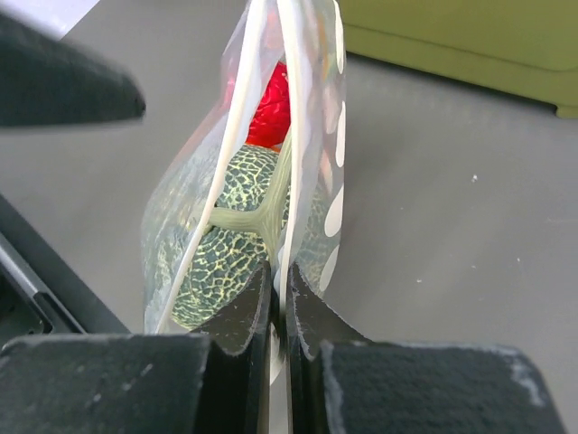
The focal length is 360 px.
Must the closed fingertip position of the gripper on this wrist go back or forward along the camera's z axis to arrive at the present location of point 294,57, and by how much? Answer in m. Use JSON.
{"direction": "back", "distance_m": 0.038}

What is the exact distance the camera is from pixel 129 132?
42.4 centimetres

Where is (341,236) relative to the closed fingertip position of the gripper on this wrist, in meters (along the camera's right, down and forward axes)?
(0.052, -0.005, 0.173)

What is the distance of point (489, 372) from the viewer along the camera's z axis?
0.106 feet

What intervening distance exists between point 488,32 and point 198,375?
322 millimetres

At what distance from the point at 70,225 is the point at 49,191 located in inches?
2.51

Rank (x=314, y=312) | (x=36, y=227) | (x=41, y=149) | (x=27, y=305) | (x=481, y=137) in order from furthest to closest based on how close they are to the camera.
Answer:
(x=41, y=149), (x=36, y=227), (x=27, y=305), (x=481, y=137), (x=314, y=312)

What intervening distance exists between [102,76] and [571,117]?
37.9cm

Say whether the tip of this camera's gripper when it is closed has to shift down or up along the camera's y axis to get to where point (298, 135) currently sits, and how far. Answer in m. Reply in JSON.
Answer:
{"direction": "up", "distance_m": 0.049}

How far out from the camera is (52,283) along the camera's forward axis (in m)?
0.376

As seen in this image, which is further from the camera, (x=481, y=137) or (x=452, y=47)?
(x=481, y=137)

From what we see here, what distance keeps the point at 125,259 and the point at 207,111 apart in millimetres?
187

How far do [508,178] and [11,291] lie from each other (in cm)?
50.0

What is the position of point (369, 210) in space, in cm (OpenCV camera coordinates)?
(7.4, -0.9, 32.5)

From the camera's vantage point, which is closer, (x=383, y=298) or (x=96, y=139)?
(x=383, y=298)

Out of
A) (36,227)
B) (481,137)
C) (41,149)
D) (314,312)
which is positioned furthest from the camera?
(41,149)

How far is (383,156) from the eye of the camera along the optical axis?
0.340 meters

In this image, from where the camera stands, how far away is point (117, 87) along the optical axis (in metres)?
0.084

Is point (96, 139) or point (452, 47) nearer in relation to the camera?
point (452, 47)

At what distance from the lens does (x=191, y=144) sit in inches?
15.19

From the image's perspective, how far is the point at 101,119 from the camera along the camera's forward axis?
9.1cm

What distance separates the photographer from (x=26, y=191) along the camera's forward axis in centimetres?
42.9

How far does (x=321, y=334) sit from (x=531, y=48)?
0.296 metres

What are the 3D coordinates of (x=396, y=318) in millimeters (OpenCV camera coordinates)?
(88, 81, 288)

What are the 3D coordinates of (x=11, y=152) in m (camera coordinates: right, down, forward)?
(-0.364, -0.089, 0.459)

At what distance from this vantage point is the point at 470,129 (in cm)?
33.0

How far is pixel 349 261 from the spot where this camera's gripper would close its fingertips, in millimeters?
174
